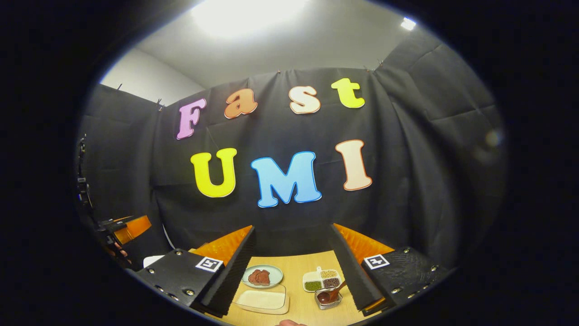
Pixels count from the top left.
Who's farther from the camera here, point 266,136 or point 312,267?
Answer:
Point 266,136.
What is the distance between the camera and point 283,223?
Answer:
Approx. 72.3 centimetres.
camera to point 332,157 distance pls
Answer:
Approx. 76.1 centimetres.
